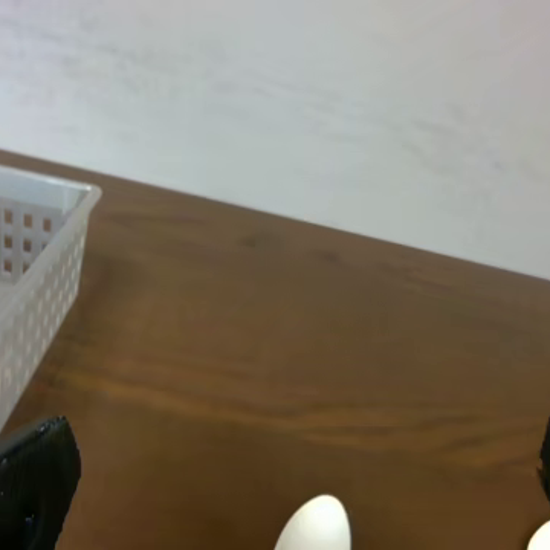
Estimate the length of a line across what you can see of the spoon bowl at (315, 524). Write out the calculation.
Actual size ≈ 3.5 cm
Edge pixels: (287, 521), (349, 521)
Size in pixels = 349 − 287 = 62 px
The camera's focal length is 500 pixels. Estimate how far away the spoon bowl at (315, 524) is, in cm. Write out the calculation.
Depth = focal length × actual size ÷ size in pixels = 500 × 3.5 ÷ 62 = 28.2 cm
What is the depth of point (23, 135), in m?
0.57
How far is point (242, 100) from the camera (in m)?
0.56
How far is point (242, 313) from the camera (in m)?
0.43
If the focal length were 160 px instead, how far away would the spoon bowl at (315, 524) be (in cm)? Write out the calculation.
Depth = focal length × actual size ÷ size in pixels = 160 × 3.5 ÷ 62 = 9.0 cm
